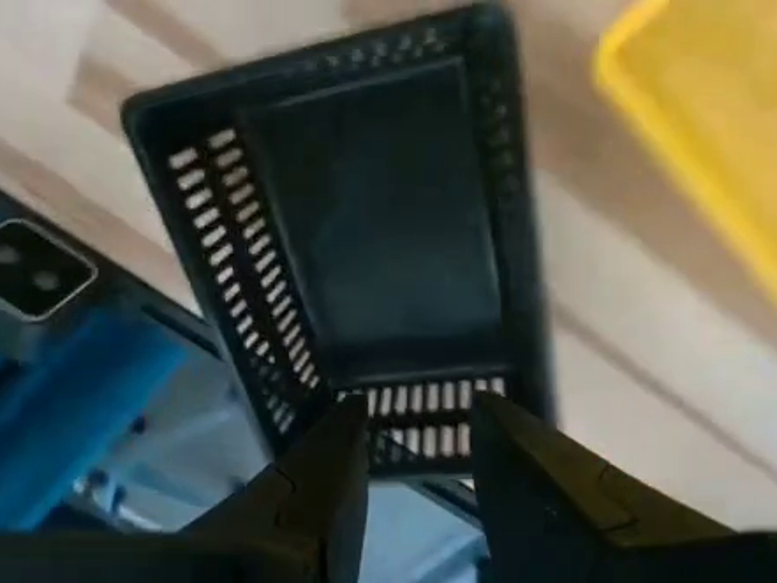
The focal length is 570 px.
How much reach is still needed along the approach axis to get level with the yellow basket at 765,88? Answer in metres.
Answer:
0.10 metres
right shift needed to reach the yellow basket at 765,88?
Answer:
Yes
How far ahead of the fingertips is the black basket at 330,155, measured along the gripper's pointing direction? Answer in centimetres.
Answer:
13 centimetres
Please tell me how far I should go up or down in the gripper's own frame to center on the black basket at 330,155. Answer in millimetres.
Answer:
Up by 38 millimetres
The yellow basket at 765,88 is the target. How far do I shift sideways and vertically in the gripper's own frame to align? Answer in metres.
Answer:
Right by 0.12 metres, then up by 0.06 metres
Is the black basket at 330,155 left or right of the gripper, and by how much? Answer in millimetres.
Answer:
Left by 25 millimetres
